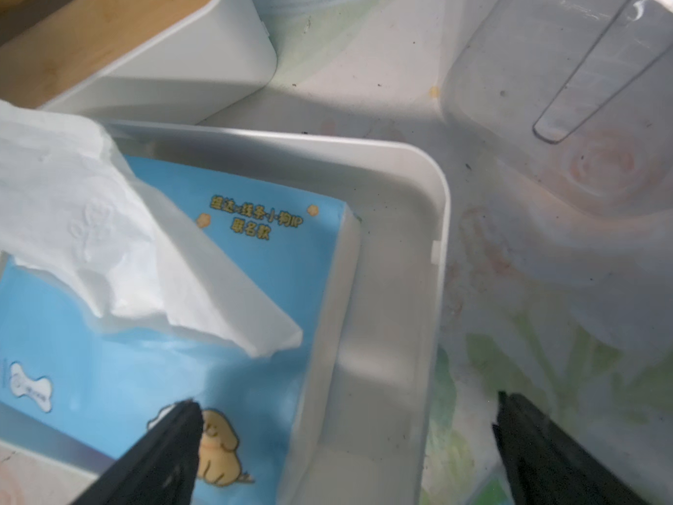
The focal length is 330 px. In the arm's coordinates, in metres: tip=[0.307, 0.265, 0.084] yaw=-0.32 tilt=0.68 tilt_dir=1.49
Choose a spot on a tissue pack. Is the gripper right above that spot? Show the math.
Tissue pack: at (97, 384)
Where the gripper would land: (369, 362)
Error right in the picture ≈ -0.089 m
Error up in the picture ≈ 0.001 m
Picture right, in the arm's axes = (cos(yaw), sin(yaw)) = (cos(-0.32), sin(-0.32)) = (0.949, -0.315)
Picture up, in the arm's axes = (-sin(yaw), cos(yaw)) = (0.315, 0.949)
Move = error right × picture right + error up × picture up = -0.089 × (0.949, -0.315) + 0.001 × (0.315, 0.949) = (-0.084, 0.029) m
Goal = tip + move = (0.307, 0.265) + (-0.084, 0.029) = (0.223, 0.294) m
Distance to move = √((-0.084)² + 0.029²) = 0.089 m
Lined up (within 0.02 m)? 0.089 ≥ 0.02, so no
